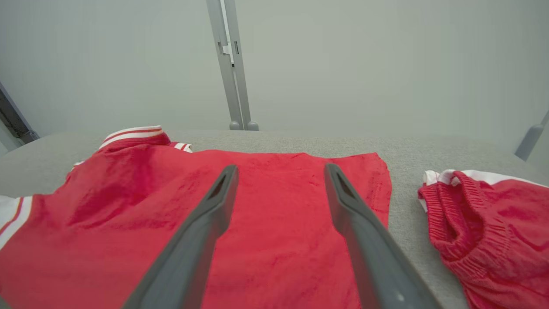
camera proximity the surface at <262, 120> vs the surface at <287, 137>: the surface at <287, 137>
distance camera to the surface at <108, 21>: 65.5 cm
the surface at <298, 151> depth from viewpoint: 35.7 cm
the surface at <218, 64> depth from viewpoint: 69.3 cm
the surface at <369, 159> camera depth: 29.2 cm
the surface at <51, 25> camera depth: 67.9 cm
est. distance the surface at <218, 64> to the surface at <108, 21>: 37.9 cm
